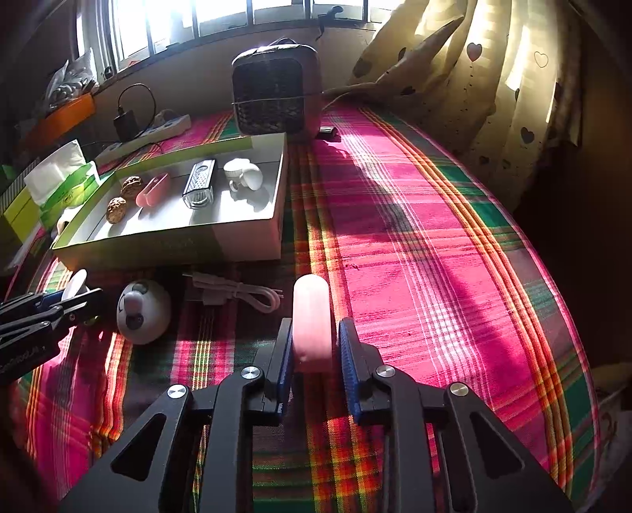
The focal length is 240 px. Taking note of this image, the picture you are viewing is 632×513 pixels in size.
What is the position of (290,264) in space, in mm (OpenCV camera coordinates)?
(-15, 0, 158)

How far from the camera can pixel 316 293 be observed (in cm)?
11.5

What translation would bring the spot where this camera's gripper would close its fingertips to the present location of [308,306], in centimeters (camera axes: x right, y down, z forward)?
(-0.4, -1.7, -1.7)

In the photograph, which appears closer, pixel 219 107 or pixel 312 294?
pixel 312 294

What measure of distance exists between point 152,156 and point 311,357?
0.418 meters

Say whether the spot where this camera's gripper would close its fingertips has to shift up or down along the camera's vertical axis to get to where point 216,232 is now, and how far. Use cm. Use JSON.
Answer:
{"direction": "up", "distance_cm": 5.6}

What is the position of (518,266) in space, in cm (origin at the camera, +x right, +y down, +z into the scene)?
(16.8, 0.2, 14.9)

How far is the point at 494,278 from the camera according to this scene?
0.472 ft

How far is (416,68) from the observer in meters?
0.334

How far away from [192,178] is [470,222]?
25.9 centimetres

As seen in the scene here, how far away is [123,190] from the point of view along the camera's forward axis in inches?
8.14

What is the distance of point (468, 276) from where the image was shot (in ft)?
0.479

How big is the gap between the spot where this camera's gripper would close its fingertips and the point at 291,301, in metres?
0.024

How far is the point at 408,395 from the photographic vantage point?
2.55 inches

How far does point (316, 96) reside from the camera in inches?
9.00

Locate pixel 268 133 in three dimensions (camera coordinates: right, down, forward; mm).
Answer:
(-56, -163, 267)

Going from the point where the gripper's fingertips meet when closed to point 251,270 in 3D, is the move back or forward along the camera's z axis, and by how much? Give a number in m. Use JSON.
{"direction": "forward", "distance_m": 0.027}

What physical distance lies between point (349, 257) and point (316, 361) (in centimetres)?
7.9

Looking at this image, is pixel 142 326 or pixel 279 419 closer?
pixel 279 419

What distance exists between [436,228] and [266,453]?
0.191 metres

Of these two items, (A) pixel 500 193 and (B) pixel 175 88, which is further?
(A) pixel 500 193

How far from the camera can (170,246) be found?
143 mm

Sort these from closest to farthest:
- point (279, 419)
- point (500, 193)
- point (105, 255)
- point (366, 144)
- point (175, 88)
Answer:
point (279, 419) < point (105, 255) < point (366, 144) < point (175, 88) < point (500, 193)

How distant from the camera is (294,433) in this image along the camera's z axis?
0.308ft

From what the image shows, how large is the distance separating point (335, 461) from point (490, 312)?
0.422 feet

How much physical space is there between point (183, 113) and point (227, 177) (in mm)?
482

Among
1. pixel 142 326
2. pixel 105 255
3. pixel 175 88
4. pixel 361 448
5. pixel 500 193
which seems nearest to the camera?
pixel 361 448
